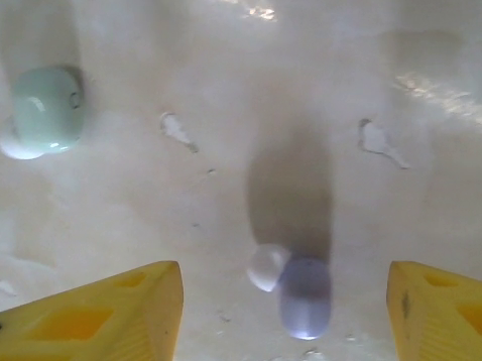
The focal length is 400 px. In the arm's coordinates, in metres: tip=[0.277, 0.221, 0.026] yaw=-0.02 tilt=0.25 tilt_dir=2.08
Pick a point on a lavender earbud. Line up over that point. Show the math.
Lavender earbud: pixel (305, 296)
Going straight down, the gripper lands at: (292, 244)
Offset right in the picture: about 0.004 m
Offset up in the picture: about -0.010 m
Picture right, in the arm's axes = (cos(yaw), sin(yaw)) = (cos(-0.02), sin(-0.02)) = (1.000, -0.020)
Picture up, in the arm's axes = (-sin(yaw), cos(yaw)) = (0.020, 1.000)
Move = offset right * picture right + offset up * picture up = 0.004 * (1.000, -0.020) + (-0.010) * (0.020, 1.000) = (0.004, -0.010) m
New position = tip + move = (0.277, 0.221) + (0.004, -0.010) = (0.281, 0.211) m
Distance to move = sqrt(0.004^2 + (-0.010)^2) = 0.011 m
Lined up before the move (within 0.02 m)? 0.011 < 0.02, so yes
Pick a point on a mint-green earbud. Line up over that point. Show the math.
Mint-green earbud: pixel (48, 109)
Going straight down, the gripper lands at: (292, 244)
Offset right in the picture: about -0.057 m
Offset up in the picture: about 0.040 m
Picture right, in the arm's axes = (cos(yaw), sin(yaw)) = (cos(-0.02), sin(-0.02)) = (1.000, -0.020)
Picture up, in the arm's axes = (-sin(yaw), cos(yaw)) = (0.020, 1.000)
Move = offset right * picture right + offset up * picture up = -0.057 * (1.000, -0.020) + 0.040 * (0.020, 1.000) = (-0.056, 0.041) m
New position = tip + move = (0.277, 0.221) + (-0.056, 0.041) = (0.221, 0.262) m
Distance to move = sqrt((-0.056)^2 + 0.041^2) = 0.069 m
Lined up before the move (within 0.02 m)? 0.069 >= 0.02, so no
